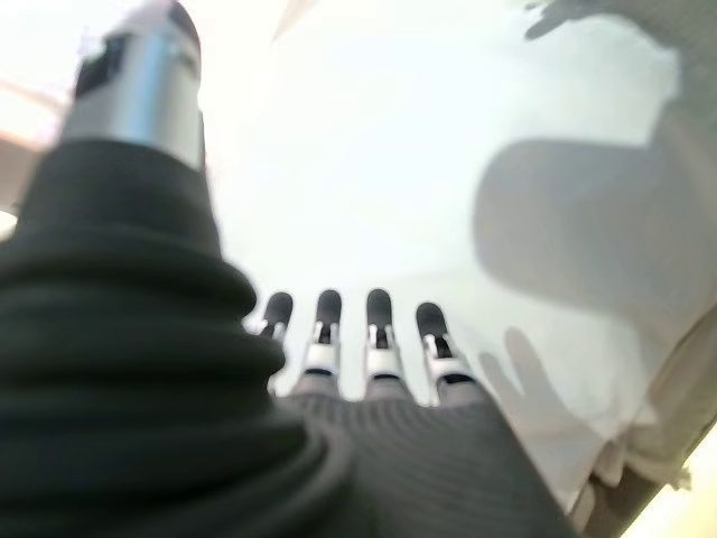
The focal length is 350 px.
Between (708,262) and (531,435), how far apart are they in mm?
206

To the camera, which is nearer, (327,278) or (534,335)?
(534,335)

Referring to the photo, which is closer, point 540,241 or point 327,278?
point 540,241

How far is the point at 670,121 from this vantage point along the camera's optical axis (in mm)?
312

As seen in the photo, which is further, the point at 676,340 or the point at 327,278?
the point at 327,278

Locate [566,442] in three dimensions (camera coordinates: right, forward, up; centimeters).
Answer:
(18.5, 28.5, -15.3)

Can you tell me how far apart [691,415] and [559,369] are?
0.450 ft

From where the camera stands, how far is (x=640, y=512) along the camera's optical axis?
33.4 centimetres

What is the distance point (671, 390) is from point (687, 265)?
106 mm

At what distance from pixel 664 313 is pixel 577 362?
0.303 ft

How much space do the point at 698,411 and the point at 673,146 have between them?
9.04 inches

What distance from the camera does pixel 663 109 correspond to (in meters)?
0.314

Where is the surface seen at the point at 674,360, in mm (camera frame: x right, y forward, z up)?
(285, 299, -93)

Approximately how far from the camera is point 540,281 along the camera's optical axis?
29.4 centimetres

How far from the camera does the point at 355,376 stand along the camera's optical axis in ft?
1.175

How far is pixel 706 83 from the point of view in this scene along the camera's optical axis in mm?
304

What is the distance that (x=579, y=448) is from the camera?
0.283 metres

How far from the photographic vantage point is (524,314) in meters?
0.295

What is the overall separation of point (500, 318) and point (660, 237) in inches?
5.97

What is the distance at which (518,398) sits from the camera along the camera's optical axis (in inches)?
11.58

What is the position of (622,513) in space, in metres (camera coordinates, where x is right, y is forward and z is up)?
(0.268, 0.331, -0.245)
